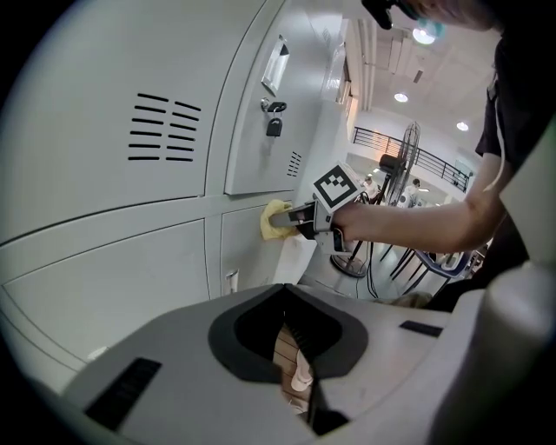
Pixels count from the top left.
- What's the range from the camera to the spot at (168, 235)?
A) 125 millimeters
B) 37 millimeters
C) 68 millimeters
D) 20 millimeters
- A) 125 millimeters
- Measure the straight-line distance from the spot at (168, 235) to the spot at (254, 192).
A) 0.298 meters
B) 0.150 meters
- B) 0.150 meters
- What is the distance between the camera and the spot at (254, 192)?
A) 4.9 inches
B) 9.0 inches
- B) 9.0 inches
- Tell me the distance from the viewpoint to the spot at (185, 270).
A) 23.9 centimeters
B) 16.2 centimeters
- B) 16.2 centimeters
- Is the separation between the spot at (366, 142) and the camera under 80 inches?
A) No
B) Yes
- A) No
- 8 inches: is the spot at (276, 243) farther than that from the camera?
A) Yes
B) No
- A) Yes
